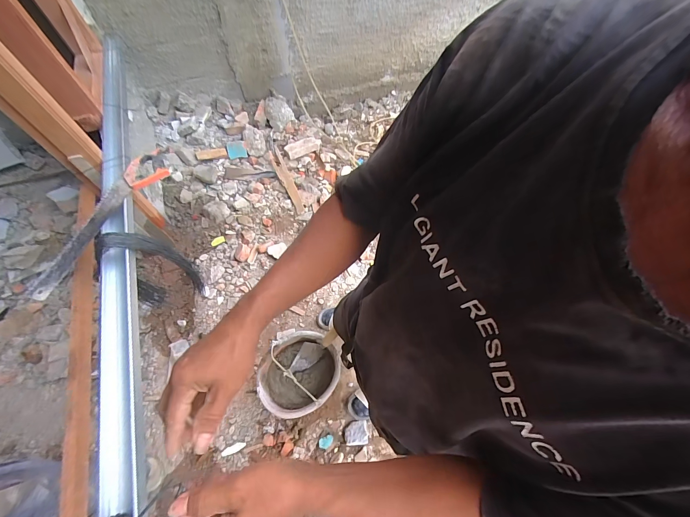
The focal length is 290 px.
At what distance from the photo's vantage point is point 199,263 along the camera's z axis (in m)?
1.365

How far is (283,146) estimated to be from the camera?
1777 mm

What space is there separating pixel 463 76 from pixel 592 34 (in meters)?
0.068

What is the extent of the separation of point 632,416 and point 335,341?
3.073 feet

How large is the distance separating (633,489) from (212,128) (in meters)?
2.091

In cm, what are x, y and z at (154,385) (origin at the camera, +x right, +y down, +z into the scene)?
(-74.2, 49.6, 114.7)

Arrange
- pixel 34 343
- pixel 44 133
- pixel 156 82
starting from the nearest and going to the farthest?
pixel 44 133 < pixel 34 343 < pixel 156 82

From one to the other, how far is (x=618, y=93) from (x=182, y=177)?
1755 millimetres

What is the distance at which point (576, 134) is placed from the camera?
0.159 meters

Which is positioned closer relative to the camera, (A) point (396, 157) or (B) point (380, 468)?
(A) point (396, 157)

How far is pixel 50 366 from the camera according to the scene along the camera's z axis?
1.127m

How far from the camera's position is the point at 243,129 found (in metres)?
1.720

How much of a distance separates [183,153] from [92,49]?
1.686 ft

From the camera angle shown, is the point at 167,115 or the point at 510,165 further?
the point at 167,115

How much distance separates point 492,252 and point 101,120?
1.463m

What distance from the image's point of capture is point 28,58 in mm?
897

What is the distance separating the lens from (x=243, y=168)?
163.7 centimetres

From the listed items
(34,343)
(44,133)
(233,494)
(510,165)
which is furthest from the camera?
(34,343)

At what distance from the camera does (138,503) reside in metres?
0.562

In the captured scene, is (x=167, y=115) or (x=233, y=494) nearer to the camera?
(x=233, y=494)

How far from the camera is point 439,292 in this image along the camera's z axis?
252 millimetres

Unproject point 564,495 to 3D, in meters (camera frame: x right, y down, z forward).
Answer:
(0.151, 0.164, 0.204)

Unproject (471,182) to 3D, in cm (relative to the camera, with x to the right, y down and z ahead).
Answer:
(8.8, -5.3, 20.6)
